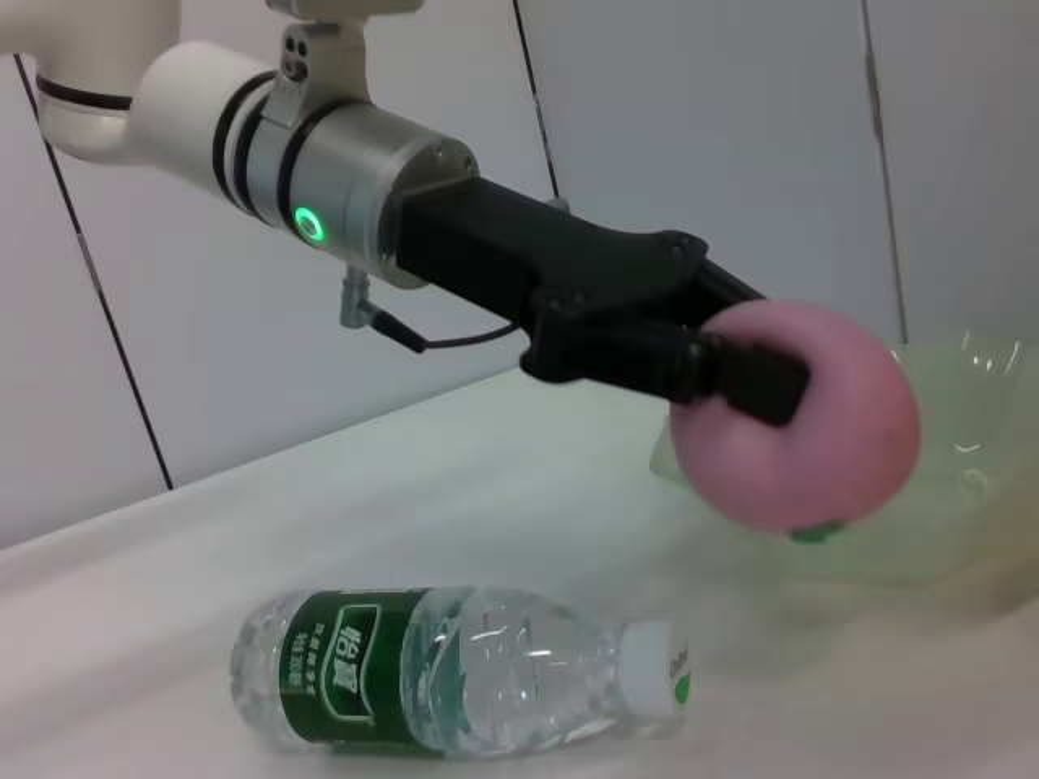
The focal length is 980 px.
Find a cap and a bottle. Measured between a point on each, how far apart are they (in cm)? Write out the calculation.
Cap: at (655, 649), depth ≈ 33.8 cm
Bottle: at (456, 672), depth ≈ 35.3 cm
Offset in the image plane ≈ 7.0 cm
Depth offset = 35.3 − 33.8 = 1.5 cm
Straight-line distance = √(offset in the image plane² + depth offset²) = √(7.0² + 1.5²) = 7.2 cm
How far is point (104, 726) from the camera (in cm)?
46.2
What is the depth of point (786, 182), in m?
0.635
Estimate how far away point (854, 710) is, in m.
0.353
